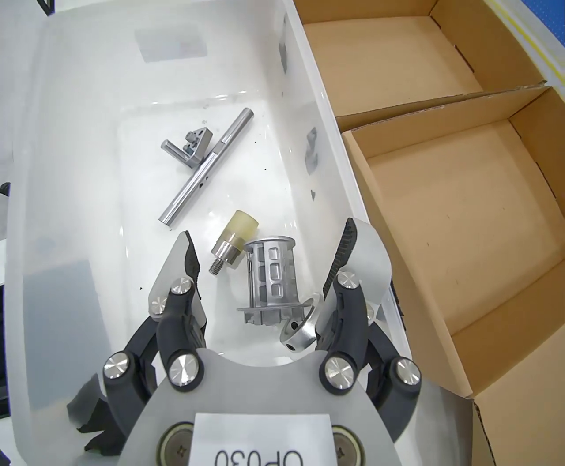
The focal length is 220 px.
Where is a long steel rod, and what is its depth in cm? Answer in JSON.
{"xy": [206, 166], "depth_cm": 21.9}
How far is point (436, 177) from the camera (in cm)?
24.0
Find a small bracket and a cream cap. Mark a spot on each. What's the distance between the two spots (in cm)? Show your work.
Small bracket: pixel (194, 145), depth ≈ 21.5 cm
Cream cap: pixel (232, 241), depth ≈ 18.6 cm
Gap in the image plane ≈ 10.3 cm
Depth gap = 21.5 - 18.6 = 2.9 cm
Distance = √(gap in the image plane² + depth gap²) = √(10.3² + 2.9²) = 10.7 cm
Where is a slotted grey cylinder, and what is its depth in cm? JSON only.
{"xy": [272, 278], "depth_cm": 16.1}
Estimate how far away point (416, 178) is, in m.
0.238
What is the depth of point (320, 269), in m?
0.195
